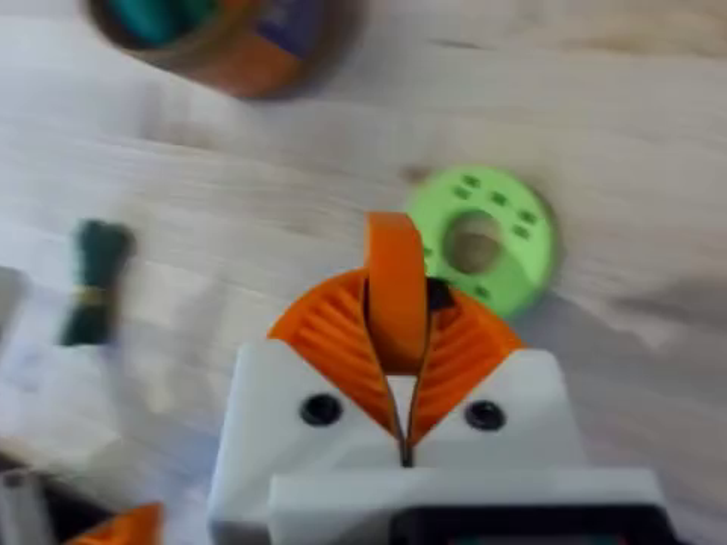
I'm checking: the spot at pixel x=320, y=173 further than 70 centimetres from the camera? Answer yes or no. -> no
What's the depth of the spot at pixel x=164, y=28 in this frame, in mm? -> about 316 millimetres
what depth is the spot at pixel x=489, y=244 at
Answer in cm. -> about 32 centimetres
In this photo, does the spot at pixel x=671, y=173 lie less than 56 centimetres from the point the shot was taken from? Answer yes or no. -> yes
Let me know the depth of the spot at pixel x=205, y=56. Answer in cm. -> about 32 centimetres
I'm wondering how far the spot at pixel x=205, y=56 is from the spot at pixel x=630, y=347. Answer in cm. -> about 28 centimetres
